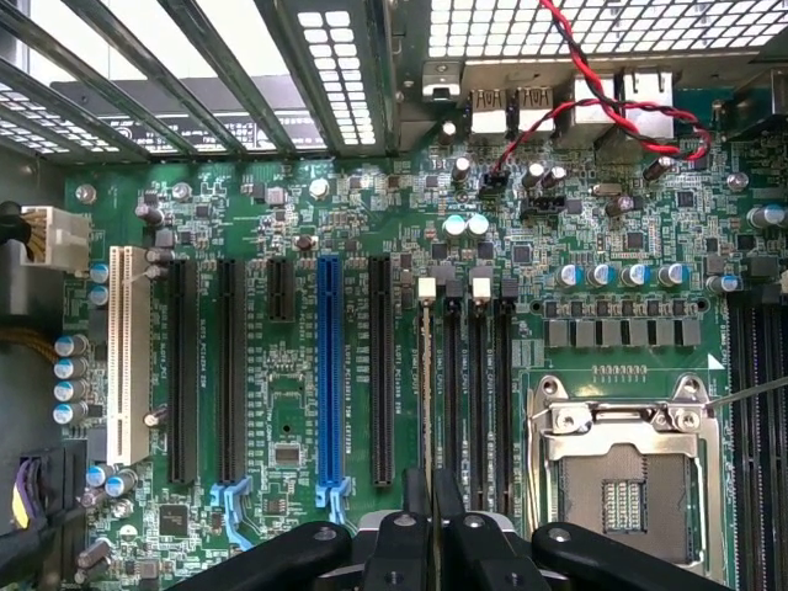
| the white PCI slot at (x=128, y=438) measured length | 0.086 m |
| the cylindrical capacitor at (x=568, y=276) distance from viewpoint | 0.191 m |
